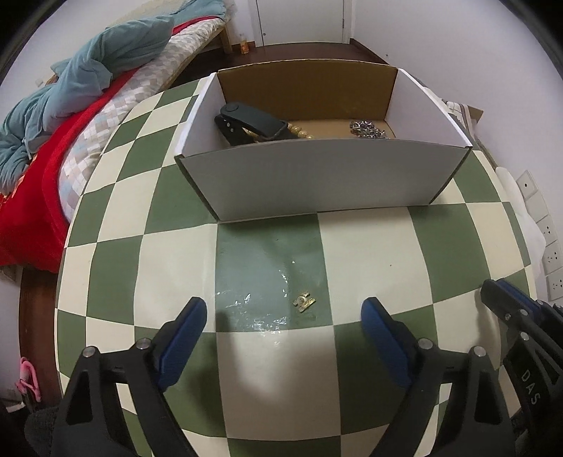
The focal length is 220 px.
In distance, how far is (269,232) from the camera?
0.157 metres

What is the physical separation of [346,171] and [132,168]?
24.5 cm

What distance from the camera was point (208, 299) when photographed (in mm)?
140

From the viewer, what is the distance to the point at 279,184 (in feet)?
0.416

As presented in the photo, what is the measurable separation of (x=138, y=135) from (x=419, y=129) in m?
0.353

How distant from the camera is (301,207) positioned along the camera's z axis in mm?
152

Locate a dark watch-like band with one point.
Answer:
(253, 121)

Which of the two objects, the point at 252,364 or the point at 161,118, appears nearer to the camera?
the point at 252,364

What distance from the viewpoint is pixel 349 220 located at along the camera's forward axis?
6.13 inches

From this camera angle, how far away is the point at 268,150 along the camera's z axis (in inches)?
3.96

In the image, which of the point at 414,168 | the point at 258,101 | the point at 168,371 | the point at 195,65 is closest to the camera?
the point at 168,371

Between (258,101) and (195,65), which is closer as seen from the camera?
(258,101)

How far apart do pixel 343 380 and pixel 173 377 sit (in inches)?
3.96

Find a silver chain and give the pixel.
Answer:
[366, 128]

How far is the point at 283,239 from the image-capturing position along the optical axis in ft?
0.505

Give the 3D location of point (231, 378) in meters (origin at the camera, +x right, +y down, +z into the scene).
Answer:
(-0.034, 0.092, 0.117)

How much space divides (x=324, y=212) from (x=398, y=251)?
0.063 meters

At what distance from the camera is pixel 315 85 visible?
16.8cm

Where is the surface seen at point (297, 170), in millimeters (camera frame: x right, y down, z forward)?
(8, -38, 116)
